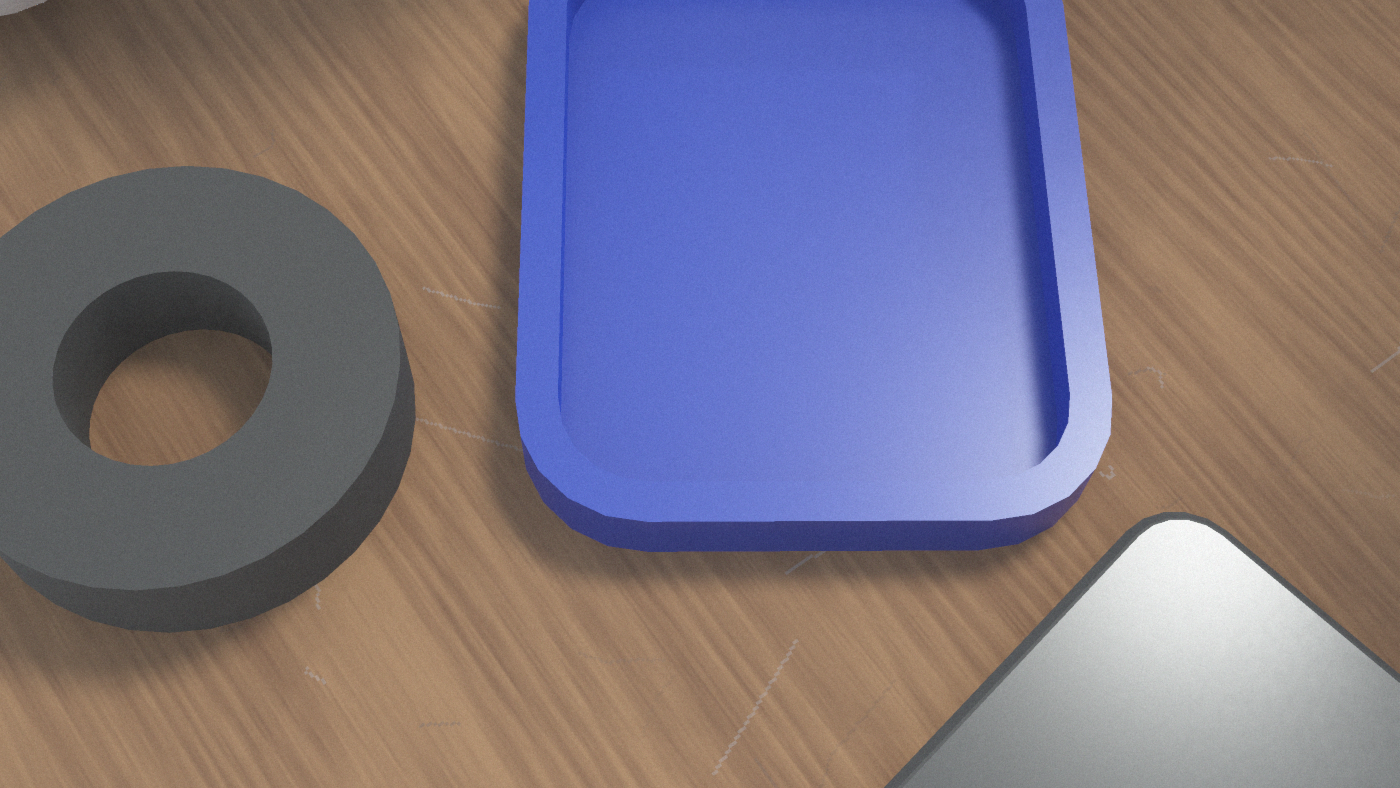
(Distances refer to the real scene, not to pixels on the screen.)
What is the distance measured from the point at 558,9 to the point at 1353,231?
139 millimetres

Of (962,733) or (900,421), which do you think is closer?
(962,733)

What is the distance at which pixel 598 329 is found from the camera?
28.6 cm

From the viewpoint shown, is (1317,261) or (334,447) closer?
(334,447)

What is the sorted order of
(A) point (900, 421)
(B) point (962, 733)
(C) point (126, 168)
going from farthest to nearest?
(C) point (126, 168) > (A) point (900, 421) > (B) point (962, 733)

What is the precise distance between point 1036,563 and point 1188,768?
0.126 ft

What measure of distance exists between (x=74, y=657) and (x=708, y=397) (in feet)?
0.34

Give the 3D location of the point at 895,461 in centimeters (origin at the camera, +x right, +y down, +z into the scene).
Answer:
(3.0, 1.0, 27.7)

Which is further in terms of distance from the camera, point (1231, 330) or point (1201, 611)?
point (1231, 330)

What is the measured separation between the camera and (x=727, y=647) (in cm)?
26.7

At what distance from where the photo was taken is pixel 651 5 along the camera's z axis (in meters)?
0.31

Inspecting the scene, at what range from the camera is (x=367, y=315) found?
26.8 cm

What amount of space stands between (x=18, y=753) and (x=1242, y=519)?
7.33 inches

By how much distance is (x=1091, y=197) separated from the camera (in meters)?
0.30

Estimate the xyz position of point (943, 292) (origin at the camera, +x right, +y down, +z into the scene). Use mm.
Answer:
(39, -16, 290)

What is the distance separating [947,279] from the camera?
29.1 centimetres

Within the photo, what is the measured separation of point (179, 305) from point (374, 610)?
58mm

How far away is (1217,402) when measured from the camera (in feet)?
0.94

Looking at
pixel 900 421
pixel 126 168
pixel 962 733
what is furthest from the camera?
pixel 126 168

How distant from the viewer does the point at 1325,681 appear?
0.847ft

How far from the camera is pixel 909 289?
290 mm

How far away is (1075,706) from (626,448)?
0.08 meters

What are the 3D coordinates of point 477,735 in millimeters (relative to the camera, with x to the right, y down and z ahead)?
(-32, 50, 260)
